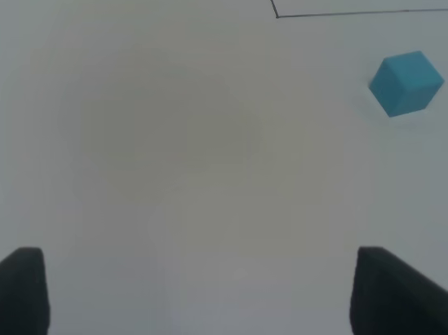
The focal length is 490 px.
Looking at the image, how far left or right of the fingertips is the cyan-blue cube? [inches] right 7.4 inches
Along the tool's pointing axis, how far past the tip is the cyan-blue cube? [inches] around 12.6 inches
